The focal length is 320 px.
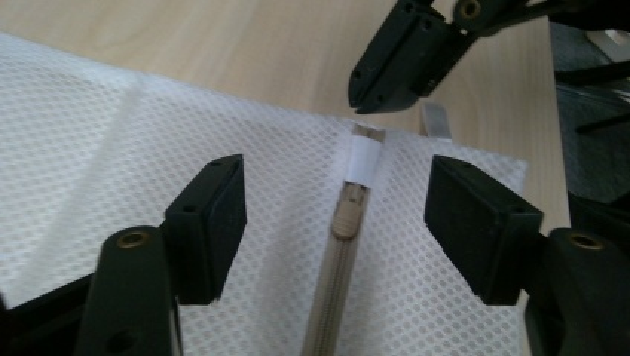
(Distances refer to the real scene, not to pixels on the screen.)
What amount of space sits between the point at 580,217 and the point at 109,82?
0.274 metres

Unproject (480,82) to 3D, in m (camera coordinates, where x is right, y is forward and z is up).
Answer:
(0.099, 0.192, 0.057)

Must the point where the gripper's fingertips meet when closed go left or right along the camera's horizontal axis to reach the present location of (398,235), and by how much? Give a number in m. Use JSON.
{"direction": "right", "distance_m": 0.028}

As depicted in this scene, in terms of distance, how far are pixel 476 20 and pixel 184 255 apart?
100 mm

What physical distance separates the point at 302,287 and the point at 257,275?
0.019 meters

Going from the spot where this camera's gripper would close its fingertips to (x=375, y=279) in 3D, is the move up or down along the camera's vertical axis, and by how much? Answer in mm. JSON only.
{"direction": "down", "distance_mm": 41}

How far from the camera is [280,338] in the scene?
0.124 m

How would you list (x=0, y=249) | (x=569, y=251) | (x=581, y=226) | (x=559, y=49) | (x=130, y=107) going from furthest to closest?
(x=559, y=49) > (x=581, y=226) > (x=130, y=107) > (x=0, y=249) > (x=569, y=251)

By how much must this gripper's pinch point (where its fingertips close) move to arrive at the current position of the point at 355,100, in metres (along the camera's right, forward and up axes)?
(0.005, 0.010, 0.031)

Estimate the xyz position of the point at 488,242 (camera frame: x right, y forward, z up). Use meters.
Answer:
(0.040, 0.074, -0.015)

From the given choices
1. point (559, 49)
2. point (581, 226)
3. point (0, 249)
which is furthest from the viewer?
point (559, 49)

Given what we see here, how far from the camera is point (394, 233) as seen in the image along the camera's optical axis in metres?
0.146

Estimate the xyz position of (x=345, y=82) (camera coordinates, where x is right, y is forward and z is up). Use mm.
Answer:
(17, 181, 54)

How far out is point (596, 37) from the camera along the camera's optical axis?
1099 mm

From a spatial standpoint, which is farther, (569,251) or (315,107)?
(315,107)

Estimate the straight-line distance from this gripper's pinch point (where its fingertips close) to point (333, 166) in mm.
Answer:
46

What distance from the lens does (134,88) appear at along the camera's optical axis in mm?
159

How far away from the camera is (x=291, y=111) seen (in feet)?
0.549

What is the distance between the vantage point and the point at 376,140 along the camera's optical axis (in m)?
0.166

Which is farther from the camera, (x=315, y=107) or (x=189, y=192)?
(x=315, y=107)

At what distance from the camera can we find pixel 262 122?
0.163m

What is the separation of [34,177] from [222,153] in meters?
0.078

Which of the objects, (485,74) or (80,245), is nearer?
(80,245)

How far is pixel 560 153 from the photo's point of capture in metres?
0.177

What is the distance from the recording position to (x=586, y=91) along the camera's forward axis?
41.05 inches

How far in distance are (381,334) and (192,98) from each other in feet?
0.457

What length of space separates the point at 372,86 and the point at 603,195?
110.1 cm
